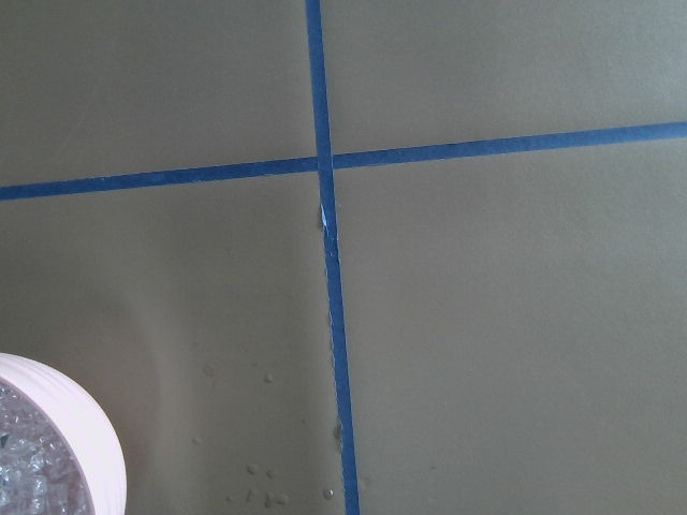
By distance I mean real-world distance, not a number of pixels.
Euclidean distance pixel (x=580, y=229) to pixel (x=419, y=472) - 204mm
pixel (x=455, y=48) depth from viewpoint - 339mm
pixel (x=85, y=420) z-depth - 290mm
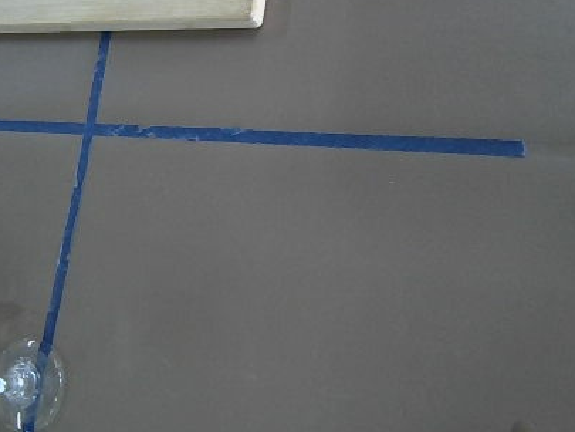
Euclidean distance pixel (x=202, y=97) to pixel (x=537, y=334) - 274mm
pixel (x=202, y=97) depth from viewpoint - 484mm
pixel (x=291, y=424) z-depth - 423mm
